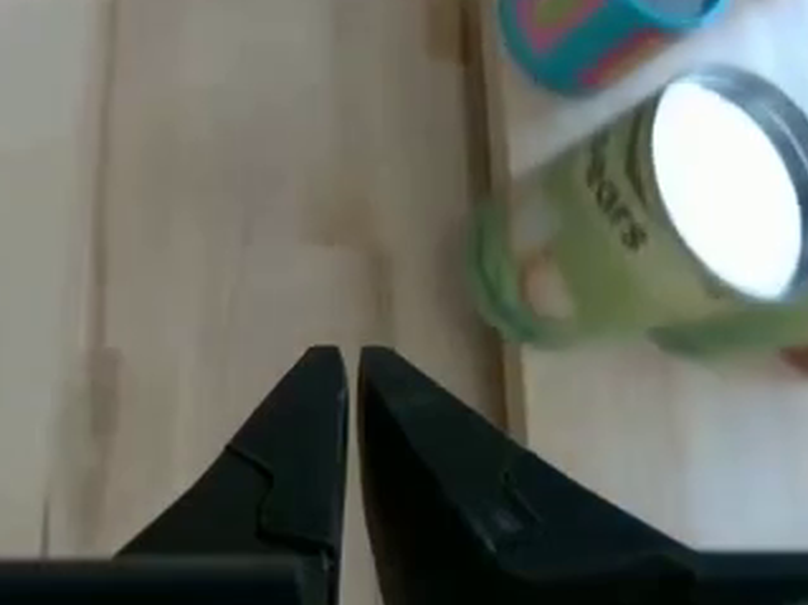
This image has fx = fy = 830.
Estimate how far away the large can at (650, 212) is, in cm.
23.8
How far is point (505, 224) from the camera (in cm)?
27.8
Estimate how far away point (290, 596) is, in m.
0.04
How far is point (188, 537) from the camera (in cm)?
6.1
